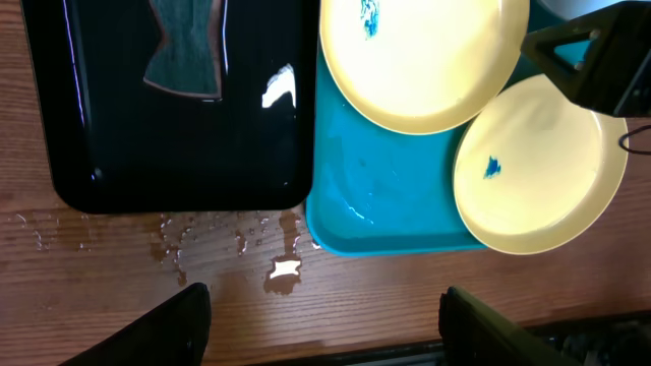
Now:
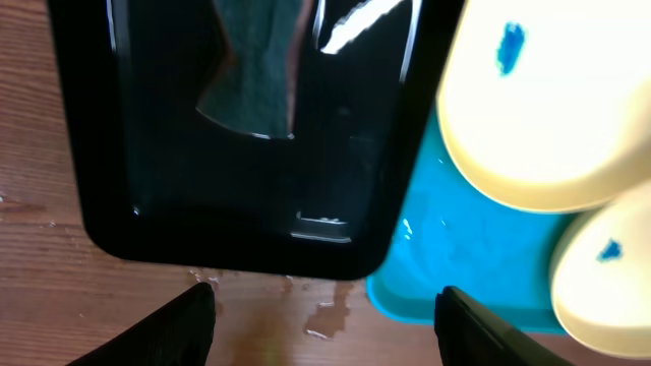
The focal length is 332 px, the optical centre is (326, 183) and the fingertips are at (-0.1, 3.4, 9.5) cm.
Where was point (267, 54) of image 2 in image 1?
[192, 29]
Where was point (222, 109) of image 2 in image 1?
[163, 75]
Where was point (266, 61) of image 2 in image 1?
[192, 35]
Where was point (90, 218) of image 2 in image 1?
[58, 178]
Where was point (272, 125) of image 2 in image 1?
[204, 84]
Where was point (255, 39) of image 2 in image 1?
[181, 17]
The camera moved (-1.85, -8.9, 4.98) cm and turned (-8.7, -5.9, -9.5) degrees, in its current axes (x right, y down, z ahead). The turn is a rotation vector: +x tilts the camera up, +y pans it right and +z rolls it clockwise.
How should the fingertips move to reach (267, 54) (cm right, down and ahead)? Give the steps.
In image 1: (192, 29)
Lens distortion: small
With the camera's turn undone = (192, 29) rotated by (8.7, 5.9, 9.5) degrees = (253, -50)
Shift in y = -50 - 54 = -104 px
Pixels from centre = -50 - 183 = -233 px
Depth = (focal length · move down - pixels from centre · move ahead) / shift = (332 · (-8.9) - (-233) · 4.98) / (-104) = (-2954.8 - (-1160.34)) / (-104) = -1794.46 / (-104) = 17.3 cm
Right of the camera = (x - centre x) · depth / focal length = (267 - 326) · 17.3 / 332 = -3.1 cm
Down from the camera = (y - centre y) · depth / focal length = (54 - 183) · 17.3 / 332 = -6.7 cm
From the fingertips = (right, down, depth) - fingertips = (-3.1, -6.7, 17.3) - (-0.1, 3.4, 9.5) = (-3.0, -10.1, 7.8) cm
Between the fingers? no
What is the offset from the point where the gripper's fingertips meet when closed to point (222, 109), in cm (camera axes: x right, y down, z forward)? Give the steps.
In image 1: (163, 75)
Lens distortion: small
With the camera's turn undone = (163, 75) rotated by (8.7, 5.9, 9.5) degrees = (218, -2)
Shift in y = -2 - 109 = -111 px
Pixels from centre = -2 - 183 = -185 px
Depth = (focal length · move down - pixels from centre · move ahead) / shift = (332 · (-8.9) - (-185) · 4.98) / (-111) = (-2954.8 - (-921.3)) / (-111) = -2033.5 / (-111) = 18.3 cm
Right of the camera = (x - centre x) · depth / focal length = (222 - 326) · 18.3 / 332 = -5.7 cm
Down from the camera = (y - centre y) · depth / focal length = (109 - 183) · 18.3 / 332 = -4.1 cm
From the fingertips = (right, down, depth) - fingertips = (-5.7, -4.1, 18.3) - (-0.1, 3.4, 9.5) = (-5.6, -7.5, 8.8) cm
Between the fingers? no
